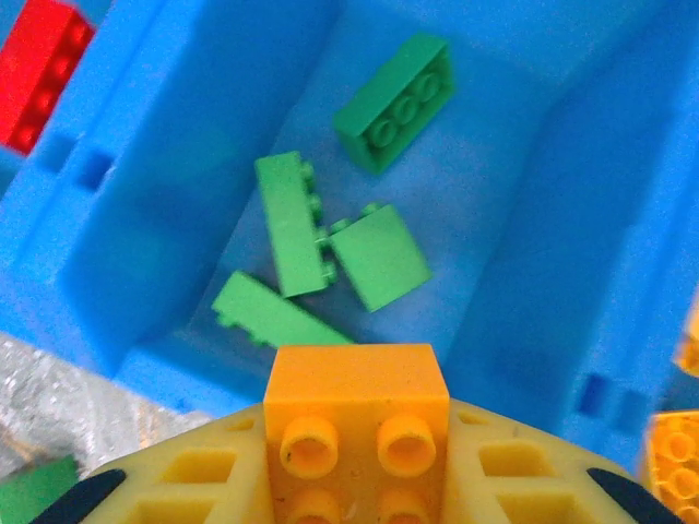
<question>Which is closer to the camera if you compare the orange lego at (355, 419) and the divider wall at (546, 218)?</question>
<answer>The orange lego is in front.</answer>
<question>Which is closer to the camera if you compare the surface at (23, 396) and the surface at (244, 469)?</question>
<answer>The surface at (244, 469) is in front.</answer>
<question>Which is closer to the camera if you compare the surface at (107, 369) and the surface at (234, 373)?</question>
<answer>The surface at (107, 369) is in front.</answer>
<question>Which is closer to the camera if you compare the surface at (364, 420) and the surface at (488, 253)?</question>
<answer>The surface at (364, 420) is in front.</answer>
<question>Roughly how far is the surface at (457, 478) from the divider wall at (546, 218) in the actual scene? Roughly is fine.</question>
<answer>Roughly 5 in.</answer>
<question>I'd like to know the distance between the surface at (107, 369) and the surface at (244, 469). Roughly is fine.</question>
<answer>Somewhere around 4 in.</answer>
